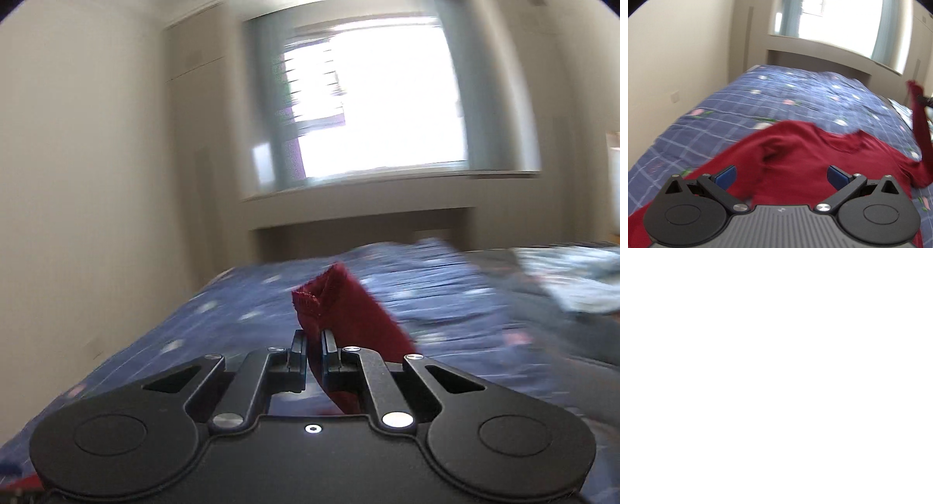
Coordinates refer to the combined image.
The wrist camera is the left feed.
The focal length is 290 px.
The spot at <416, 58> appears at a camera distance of 176 cm.
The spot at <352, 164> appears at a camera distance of 209 cm.
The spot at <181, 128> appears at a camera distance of 174 cm.
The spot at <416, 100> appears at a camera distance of 186 cm.
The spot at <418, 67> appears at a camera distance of 178 cm.
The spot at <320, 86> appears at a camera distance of 203 cm.
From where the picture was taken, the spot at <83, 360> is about 104 cm away.
